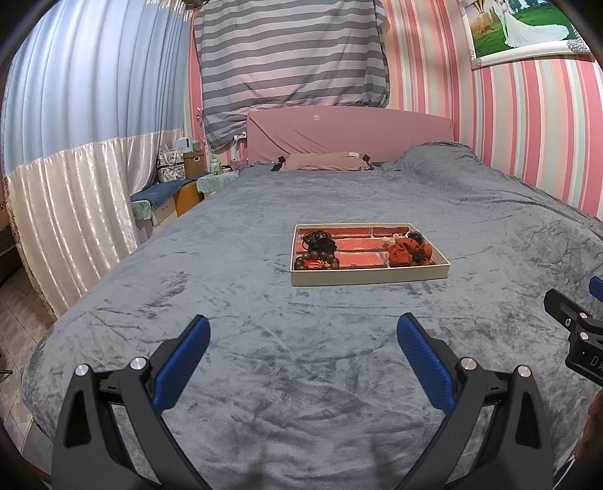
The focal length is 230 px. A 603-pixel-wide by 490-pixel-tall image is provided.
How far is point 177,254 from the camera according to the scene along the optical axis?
1.818ft

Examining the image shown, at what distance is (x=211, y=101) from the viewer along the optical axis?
1786 mm

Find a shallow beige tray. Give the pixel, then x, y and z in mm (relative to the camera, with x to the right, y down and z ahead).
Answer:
(369, 278), at (126, 58, 419)

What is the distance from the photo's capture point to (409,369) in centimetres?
24.9

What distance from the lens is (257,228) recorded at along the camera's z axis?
703 mm

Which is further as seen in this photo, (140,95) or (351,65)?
(351,65)

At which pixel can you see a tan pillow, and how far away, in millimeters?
[324, 161], 1767 millimeters

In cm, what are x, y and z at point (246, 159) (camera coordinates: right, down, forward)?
(-53.7, -84.6, 208.2)

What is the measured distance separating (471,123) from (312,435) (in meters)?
2.303

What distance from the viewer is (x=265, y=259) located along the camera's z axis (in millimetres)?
529

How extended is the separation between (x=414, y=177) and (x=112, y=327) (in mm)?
1685

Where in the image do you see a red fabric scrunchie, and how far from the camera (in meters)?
(405,251), 0.450 meters

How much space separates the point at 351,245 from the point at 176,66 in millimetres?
2516

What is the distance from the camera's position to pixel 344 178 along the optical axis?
1337mm

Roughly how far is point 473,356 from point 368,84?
7.032 ft

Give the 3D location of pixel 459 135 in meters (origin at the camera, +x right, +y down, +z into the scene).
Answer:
(1.495, -1.065, 1.653)

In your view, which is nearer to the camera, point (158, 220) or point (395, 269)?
point (395, 269)

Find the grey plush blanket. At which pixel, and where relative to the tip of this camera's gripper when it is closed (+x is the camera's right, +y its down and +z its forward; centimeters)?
(264,339), offset (-5.6, 10.1, 18.8)

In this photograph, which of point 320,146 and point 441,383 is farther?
point 320,146

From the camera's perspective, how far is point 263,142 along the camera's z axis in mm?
1939

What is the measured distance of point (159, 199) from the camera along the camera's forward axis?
1554 millimetres

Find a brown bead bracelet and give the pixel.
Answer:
(316,261)

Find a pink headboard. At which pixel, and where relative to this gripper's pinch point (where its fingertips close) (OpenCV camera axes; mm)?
[351, 132], offset (428, -1045, 1711)
